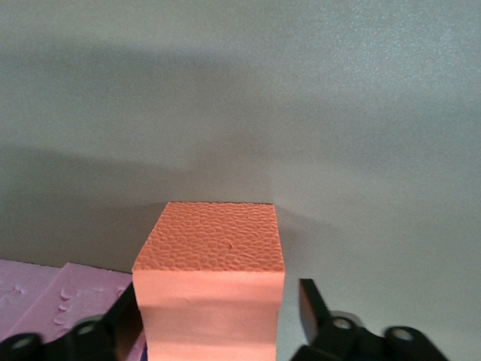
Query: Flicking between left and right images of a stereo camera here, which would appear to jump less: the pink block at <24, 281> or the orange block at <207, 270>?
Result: the pink block
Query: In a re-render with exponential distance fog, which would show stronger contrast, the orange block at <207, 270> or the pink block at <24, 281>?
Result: the orange block
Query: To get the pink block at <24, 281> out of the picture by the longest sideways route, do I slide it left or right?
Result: right
